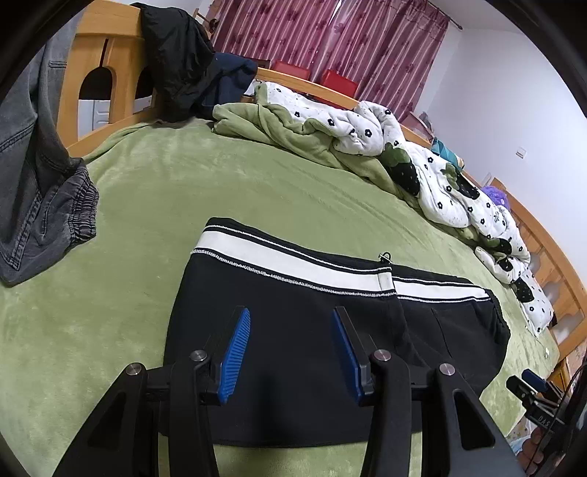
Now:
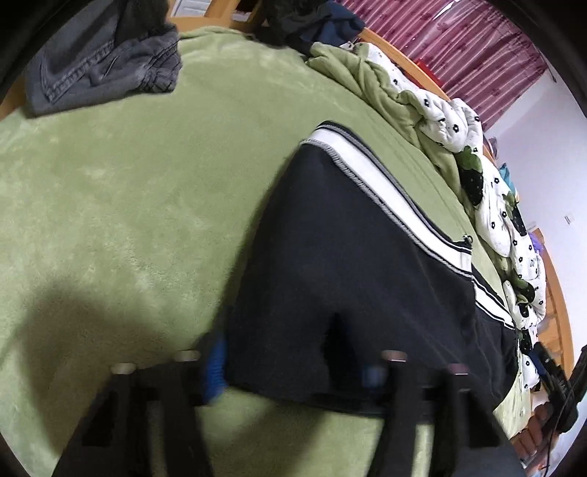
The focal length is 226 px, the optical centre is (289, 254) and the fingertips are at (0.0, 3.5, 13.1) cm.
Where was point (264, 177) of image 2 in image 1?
[171, 299]
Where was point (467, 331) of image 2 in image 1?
[402, 348]
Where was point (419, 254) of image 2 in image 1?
[327, 299]
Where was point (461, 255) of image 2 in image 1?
[379, 277]
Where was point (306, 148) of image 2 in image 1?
[193, 258]
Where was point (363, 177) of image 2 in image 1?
[246, 261]
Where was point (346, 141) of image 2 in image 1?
[228, 234]
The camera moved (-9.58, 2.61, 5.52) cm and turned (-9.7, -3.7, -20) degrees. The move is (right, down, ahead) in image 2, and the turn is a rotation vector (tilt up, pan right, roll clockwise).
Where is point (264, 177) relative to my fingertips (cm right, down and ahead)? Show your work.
Same point in image 1: (171, 299)
Lens distortion: too large to triangulate
Depth by eye: about 17.3 cm
Right of the camera: about -2.0 cm
Down from the camera: about -6.2 cm
Offset = (right, down, depth) - fingertips = (-2.0, -6.2, 17.3) - (0.0, 3.5, 13.1) = (-2.0, -9.7, 4.2) cm
Would the fingertips close on that exact spot? no
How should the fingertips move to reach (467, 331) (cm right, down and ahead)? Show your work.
Same point in image 1: (402, 348)
Lens distortion: too large to triangulate
Depth by eye: about 18.8 cm
Right of the camera: about 20.4 cm
Down from the camera: about 8.8 cm
Offset = (right, down, depth) - fingertips = (20.4, 8.8, 18.8) - (0.0, 3.5, 13.1) = (20.4, 5.3, 5.7) cm
Would the fingertips close on that exact spot? no
